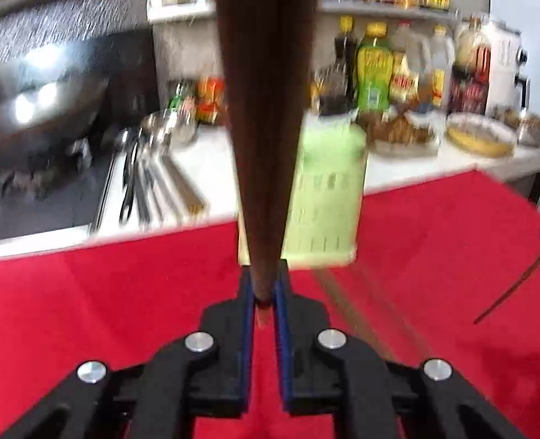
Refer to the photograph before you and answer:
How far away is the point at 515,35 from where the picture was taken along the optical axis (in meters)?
0.681

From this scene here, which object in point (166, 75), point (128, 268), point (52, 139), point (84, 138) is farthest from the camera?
point (166, 75)

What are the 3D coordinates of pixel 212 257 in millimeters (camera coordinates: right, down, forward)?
(-69, 46, 406)

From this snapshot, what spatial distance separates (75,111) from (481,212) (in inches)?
26.32

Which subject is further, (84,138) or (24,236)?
(84,138)

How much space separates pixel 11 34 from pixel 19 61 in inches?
2.96

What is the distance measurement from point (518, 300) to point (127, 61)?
2.818ft

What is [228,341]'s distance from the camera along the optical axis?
3.30 inches

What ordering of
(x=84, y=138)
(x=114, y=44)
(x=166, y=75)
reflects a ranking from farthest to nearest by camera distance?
(x=166, y=75) → (x=114, y=44) → (x=84, y=138)

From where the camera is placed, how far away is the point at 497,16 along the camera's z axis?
2.664 ft

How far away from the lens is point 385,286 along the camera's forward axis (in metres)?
0.360

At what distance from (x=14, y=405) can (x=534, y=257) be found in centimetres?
64.3

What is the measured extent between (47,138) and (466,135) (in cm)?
80.3

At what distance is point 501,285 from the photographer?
13.46 inches

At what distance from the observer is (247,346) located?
3.24 inches

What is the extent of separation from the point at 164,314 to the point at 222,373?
28.6cm

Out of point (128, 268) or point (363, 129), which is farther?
point (363, 129)

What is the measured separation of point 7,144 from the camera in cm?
39.0

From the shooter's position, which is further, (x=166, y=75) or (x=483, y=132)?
(x=166, y=75)

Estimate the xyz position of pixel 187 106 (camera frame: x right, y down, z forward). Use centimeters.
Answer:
(-18.5, -25.4, 72.4)

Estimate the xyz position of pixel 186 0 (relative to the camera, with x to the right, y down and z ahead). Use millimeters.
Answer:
(-169, -444, 577)

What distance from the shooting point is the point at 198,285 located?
0.370 m

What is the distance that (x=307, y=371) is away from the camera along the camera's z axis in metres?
0.075
